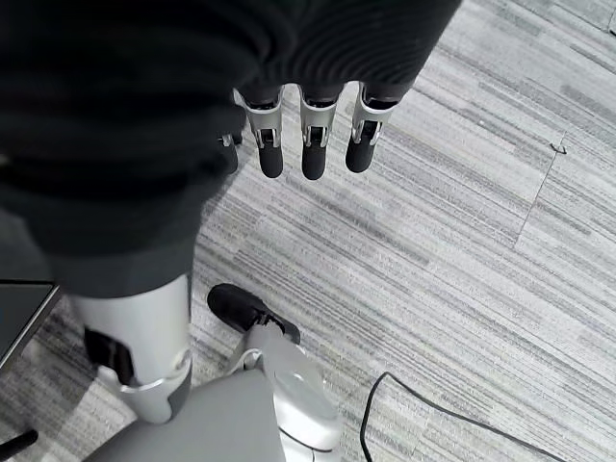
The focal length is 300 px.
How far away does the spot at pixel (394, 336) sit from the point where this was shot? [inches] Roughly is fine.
Its depth is about 22 in.
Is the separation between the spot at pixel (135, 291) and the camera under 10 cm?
yep
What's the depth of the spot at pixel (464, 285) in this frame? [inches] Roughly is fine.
The spot at pixel (464, 285) sits about 23 in away.
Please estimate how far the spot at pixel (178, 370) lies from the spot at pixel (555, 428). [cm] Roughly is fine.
Just about 73 cm.
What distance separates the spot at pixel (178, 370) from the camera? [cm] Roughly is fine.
9 cm.
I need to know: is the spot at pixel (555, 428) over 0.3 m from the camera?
yep
